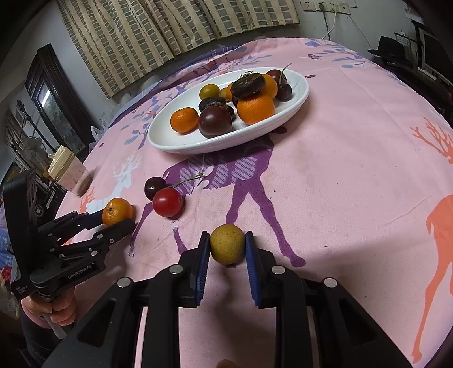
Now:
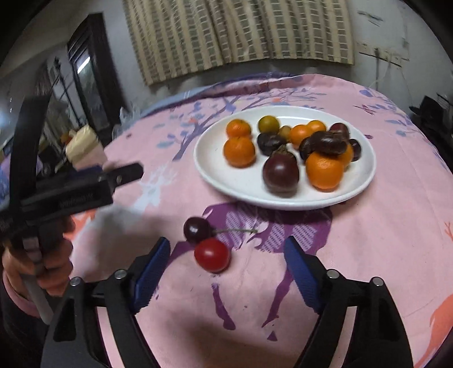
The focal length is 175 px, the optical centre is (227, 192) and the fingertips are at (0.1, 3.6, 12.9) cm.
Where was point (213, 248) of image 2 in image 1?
[165, 194]
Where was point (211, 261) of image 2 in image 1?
[165, 206]
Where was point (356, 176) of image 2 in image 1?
[290, 106]
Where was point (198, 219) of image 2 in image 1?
[154, 178]
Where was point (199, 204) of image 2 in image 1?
[159, 172]
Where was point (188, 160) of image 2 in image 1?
[146, 142]
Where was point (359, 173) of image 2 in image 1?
[292, 103]
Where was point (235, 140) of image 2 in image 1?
[177, 111]
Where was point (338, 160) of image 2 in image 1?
[263, 95]
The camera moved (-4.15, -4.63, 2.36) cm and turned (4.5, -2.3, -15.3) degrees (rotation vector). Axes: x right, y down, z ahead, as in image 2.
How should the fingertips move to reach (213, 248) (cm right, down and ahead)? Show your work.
Same point in image 1: (165, 194)
Lens distortion: small
Without the rotation = (165, 194) rotated by (-4.5, 2.3, 15.3) degrees = (173, 192)
Parallax in y = 192 - 248 = -56 px
Pixels from centre = 192 - 192 = 0 px
Depth = (focal length * move down - pixels from centre * move ahead) / parallax = (175 * (-4.63) - 0 * 2.36) / (-56) = (-810.25 - 0) / (-56) = -810.25 / (-56) = 14.5 cm
Right of the camera ≈ -1.2 cm
Down from the camera ≈ 4.8 cm
Offset = (right, down, depth) - fingertips = (-1.2, 4.8, 14.5) - (0.1, 3.6, 12.9) = (-1.3, 1.2, 1.6) cm
Is that point where the fingertips would close? maybe
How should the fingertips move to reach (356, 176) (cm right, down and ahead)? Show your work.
Same point in image 1: (290, 106)
Lens distortion: too large to triangulate
Estimated depth ≈ 16.5 cm
Right of the camera ≈ 15.3 cm
Down from the camera ≈ -1.9 cm
Offset = (right, down, depth) - fingertips = (15.3, -1.9, 16.5) - (0.1, 3.6, 12.9) = (15.2, -5.5, 3.6) cm
Is that point where the fingertips would close? no
